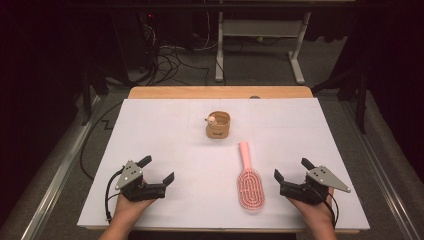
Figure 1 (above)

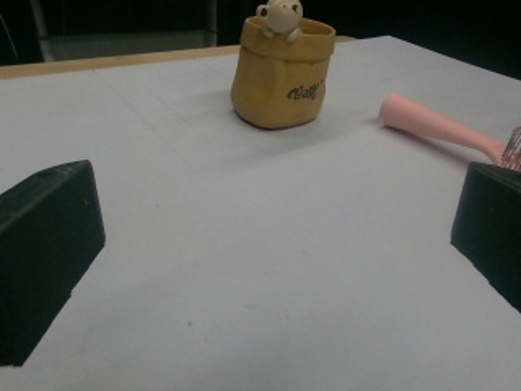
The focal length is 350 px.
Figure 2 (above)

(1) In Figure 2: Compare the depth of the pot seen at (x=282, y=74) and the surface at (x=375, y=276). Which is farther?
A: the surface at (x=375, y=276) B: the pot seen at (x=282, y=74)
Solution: B: the pot seen at (x=282, y=74)
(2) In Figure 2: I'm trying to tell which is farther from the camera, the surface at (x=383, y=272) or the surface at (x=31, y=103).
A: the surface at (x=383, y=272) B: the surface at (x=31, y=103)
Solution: B: the surface at (x=31, y=103)
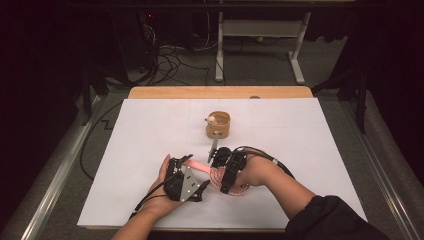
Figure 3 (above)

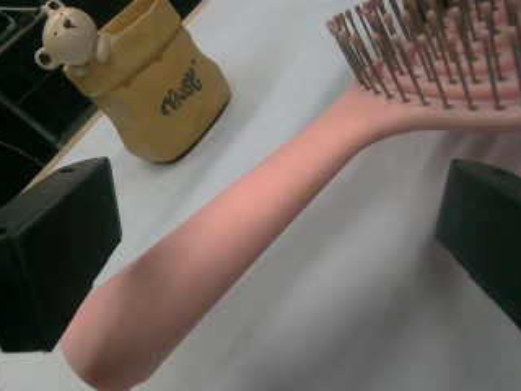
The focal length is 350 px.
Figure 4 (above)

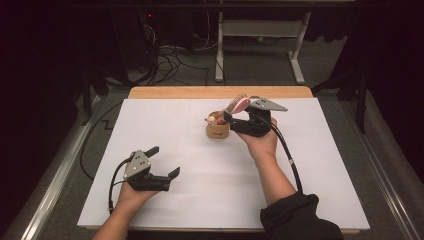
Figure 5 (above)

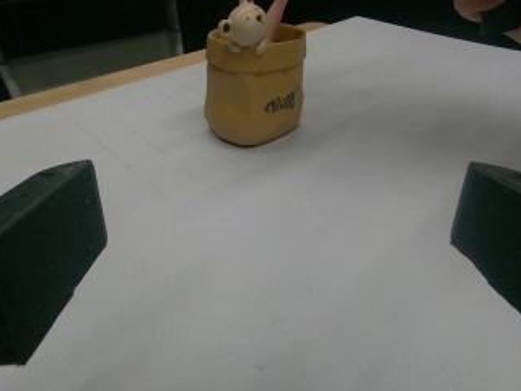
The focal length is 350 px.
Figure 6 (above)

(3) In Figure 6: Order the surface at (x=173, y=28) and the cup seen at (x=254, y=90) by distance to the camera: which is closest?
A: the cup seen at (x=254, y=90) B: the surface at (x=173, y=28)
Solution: A: the cup seen at (x=254, y=90)
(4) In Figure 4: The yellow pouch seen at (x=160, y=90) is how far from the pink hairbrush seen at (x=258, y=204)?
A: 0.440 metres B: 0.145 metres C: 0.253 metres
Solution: B: 0.145 metres
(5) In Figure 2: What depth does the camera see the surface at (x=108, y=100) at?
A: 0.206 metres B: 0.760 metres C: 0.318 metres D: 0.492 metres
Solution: C: 0.318 metres
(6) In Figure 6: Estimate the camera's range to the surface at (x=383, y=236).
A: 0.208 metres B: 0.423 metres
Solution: A: 0.208 metres
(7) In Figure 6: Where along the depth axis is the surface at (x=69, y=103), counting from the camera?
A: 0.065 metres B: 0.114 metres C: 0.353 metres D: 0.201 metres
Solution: C: 0.353 metres
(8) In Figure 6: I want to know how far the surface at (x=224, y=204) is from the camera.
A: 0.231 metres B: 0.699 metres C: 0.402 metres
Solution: A: 0.231 metres
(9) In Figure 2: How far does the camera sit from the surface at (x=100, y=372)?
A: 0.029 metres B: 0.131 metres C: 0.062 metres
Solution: B: 0.131 metres
